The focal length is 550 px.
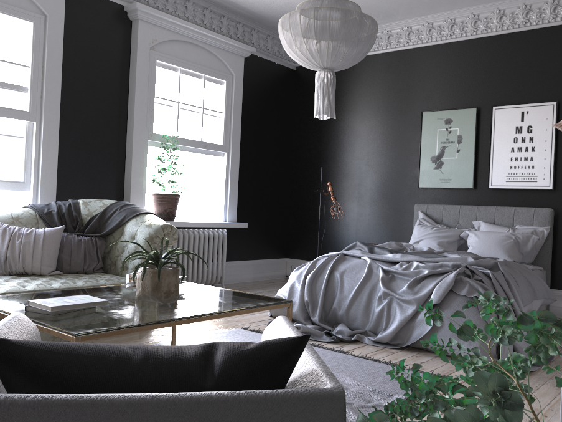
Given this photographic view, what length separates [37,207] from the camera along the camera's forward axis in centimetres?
530

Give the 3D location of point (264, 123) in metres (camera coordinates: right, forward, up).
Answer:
(-0.25, 8.66, 1.37)

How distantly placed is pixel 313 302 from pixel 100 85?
11.6 ft

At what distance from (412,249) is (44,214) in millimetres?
3910

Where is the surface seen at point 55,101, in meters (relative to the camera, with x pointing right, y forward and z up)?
(-2.38, 5.86, 1.15)

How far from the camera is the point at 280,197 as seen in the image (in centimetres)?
903

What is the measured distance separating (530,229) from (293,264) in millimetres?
3812

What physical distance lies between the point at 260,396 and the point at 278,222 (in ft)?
26.5

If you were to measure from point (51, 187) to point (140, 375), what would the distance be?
17.4 feet

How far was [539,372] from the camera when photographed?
4.09 metres

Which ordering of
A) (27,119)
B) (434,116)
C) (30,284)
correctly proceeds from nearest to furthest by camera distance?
(30,284)
(27,119)
(434,116)

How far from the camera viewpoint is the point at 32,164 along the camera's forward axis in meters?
5.77

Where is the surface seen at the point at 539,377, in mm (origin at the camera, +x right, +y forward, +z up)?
(1869, 3963, -1202)

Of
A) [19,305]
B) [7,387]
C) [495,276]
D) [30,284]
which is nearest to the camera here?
[7,387]

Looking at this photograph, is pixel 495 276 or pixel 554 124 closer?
pixel 495 276

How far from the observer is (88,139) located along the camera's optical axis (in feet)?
20.8

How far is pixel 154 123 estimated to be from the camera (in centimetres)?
693

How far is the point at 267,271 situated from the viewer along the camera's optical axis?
880 cm

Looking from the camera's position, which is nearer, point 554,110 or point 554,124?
point 554,124

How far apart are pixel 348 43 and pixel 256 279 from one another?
5116 mm

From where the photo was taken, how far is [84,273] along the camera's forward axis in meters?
5.10

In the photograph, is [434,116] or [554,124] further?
[434,116]

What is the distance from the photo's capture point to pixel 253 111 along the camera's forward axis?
8449mm
